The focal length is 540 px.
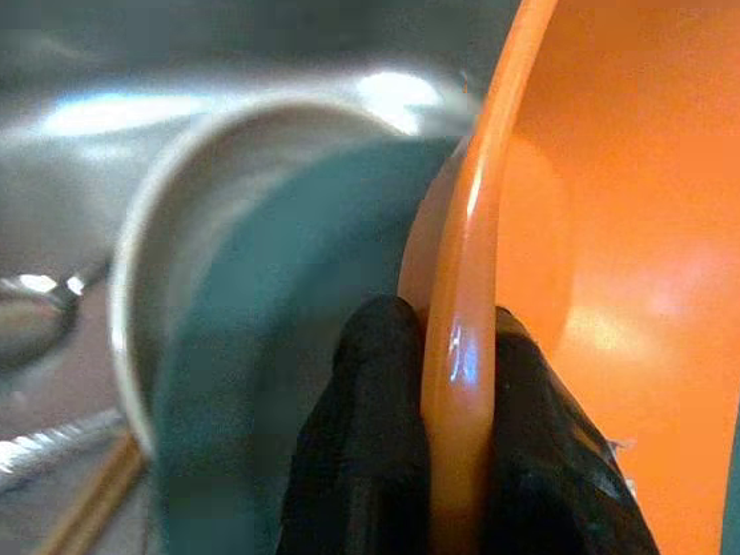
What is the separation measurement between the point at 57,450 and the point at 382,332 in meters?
0.16

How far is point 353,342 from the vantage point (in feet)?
0.26

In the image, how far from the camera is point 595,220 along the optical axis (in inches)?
6.80

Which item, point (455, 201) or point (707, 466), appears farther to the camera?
point (707, 466)

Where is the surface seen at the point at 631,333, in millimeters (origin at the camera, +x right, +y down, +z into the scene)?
(89, 19, 181)

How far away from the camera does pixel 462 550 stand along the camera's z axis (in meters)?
0.06

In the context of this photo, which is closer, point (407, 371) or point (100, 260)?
point (407, 371)

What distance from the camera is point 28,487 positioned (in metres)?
0.17

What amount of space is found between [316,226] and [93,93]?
15.1 cm

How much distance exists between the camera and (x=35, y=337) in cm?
20.4

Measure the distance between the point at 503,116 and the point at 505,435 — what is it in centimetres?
4.0

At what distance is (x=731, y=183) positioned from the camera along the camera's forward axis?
0.570ft

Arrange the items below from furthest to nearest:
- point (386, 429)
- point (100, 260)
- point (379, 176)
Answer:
point (100, 260) → point (379, 176) → point (386, 429)

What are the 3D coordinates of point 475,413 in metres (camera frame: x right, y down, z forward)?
(0.013, 0.017, 0.065)

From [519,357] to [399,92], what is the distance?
0.27m

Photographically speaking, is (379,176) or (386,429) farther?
(379,176)

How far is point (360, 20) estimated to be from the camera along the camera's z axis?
29.1cm

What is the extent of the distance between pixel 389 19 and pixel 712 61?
0.18m

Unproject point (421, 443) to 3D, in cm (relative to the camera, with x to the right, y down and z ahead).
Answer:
(0.6, 1.9, 6.1)

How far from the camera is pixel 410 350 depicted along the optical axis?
7.4 cm

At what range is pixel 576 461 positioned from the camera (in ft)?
0.20

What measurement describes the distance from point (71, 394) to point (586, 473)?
18.6 centimetres

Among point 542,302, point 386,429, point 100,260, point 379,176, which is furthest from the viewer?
point 100,260
